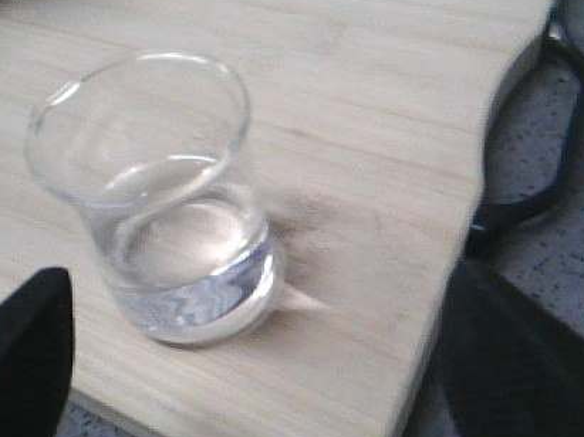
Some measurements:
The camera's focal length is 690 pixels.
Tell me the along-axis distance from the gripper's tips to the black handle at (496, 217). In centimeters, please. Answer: 7.6 cm more.
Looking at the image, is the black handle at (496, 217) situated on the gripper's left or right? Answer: I'd say right.
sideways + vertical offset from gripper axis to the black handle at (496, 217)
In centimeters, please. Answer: The gripper should go 6.6 cm right and 2.4 cm down.
